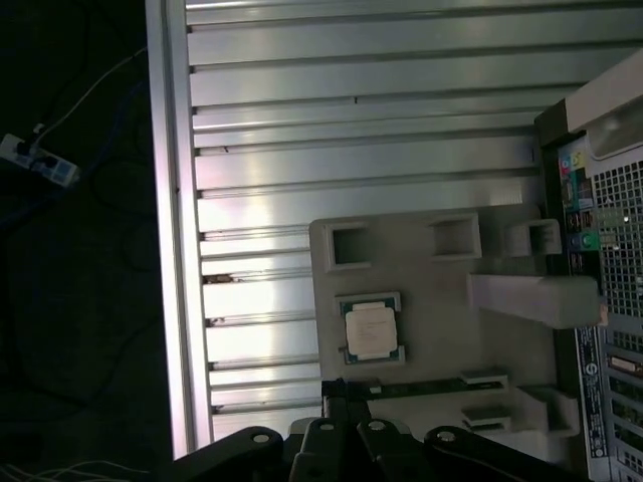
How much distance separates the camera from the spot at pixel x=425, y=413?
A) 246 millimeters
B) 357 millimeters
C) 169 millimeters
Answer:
B) 357 millimeters
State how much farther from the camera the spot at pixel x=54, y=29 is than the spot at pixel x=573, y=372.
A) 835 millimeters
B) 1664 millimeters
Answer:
A) 835 millimeters
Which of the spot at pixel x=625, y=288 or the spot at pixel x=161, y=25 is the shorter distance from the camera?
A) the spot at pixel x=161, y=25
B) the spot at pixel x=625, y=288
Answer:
B) the spot at pixel x=625, y=288
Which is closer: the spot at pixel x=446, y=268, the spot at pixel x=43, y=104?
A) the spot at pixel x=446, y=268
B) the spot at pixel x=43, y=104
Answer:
A) the spot at pixel x=446, y=268
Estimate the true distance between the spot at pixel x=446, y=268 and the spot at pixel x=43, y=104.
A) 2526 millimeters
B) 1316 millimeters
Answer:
B) 1316 millimeters
